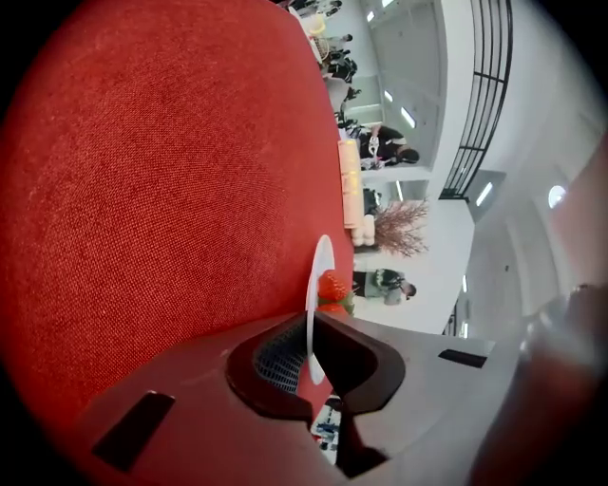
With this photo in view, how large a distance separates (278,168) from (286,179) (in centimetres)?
1.2

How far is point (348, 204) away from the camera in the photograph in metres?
0.33

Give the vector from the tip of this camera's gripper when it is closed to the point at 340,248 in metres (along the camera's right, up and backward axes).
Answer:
(0.064, 0.038, -0.199)

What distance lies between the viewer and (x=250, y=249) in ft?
0.24

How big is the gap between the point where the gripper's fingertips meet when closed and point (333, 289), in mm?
29

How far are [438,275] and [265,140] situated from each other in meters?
3.64

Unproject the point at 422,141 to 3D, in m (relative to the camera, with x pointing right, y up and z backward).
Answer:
(2.819, 2.458, -2.552)

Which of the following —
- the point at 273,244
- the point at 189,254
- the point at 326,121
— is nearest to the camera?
the point at 189,254

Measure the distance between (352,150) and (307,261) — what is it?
1.012 ft

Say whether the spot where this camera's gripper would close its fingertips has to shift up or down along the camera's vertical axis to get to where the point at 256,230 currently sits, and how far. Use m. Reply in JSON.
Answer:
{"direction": "up", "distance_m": 0.060}

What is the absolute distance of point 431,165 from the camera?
233.7 centimetres

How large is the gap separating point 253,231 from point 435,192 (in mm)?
4345

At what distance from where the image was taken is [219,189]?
56mm

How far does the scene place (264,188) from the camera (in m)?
0.08

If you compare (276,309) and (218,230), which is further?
(276,309)

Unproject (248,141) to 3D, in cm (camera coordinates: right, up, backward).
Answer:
(-3.4, 5.7, -6.9)

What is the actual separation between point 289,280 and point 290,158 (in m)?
0.10

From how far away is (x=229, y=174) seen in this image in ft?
0.20

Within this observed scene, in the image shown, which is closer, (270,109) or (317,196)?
(270,109)

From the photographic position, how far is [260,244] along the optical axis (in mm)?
82

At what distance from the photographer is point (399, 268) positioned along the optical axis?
8.879 feet

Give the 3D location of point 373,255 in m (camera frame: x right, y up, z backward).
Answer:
(1.451, -0.319, -2.992)

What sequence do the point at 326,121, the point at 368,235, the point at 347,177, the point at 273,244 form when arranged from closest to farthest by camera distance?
the point at 273,244, the point at 326,121, the point at 347,177, the point at 368,235

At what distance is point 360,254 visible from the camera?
2953 mm

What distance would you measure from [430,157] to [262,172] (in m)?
4.00

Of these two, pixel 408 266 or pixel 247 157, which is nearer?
pixel 247 157

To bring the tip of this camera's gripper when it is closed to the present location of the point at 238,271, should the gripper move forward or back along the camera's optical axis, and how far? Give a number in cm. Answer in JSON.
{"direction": "back", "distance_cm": 4.3}
